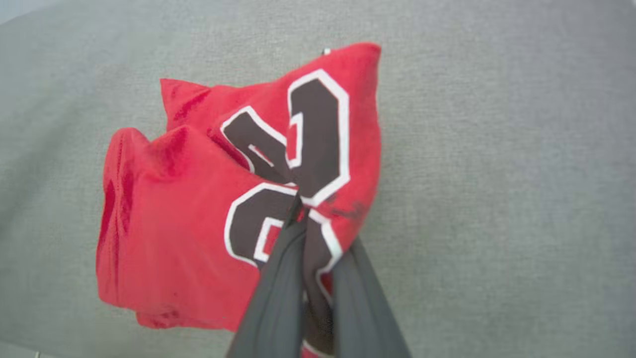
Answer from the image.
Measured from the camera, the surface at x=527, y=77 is 18.5 centimetres away.
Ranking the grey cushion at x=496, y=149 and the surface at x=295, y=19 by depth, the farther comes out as the surface at x=295, y=19.
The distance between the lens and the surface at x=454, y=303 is 15.7 centimetres.
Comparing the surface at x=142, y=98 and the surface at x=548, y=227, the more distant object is the surface at x=142, y=98.
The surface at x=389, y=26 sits 21.8 centimetres from the camera.
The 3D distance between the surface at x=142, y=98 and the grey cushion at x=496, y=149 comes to 32.0 centimetres.
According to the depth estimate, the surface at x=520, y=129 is 17.5 centimetres from the camera.
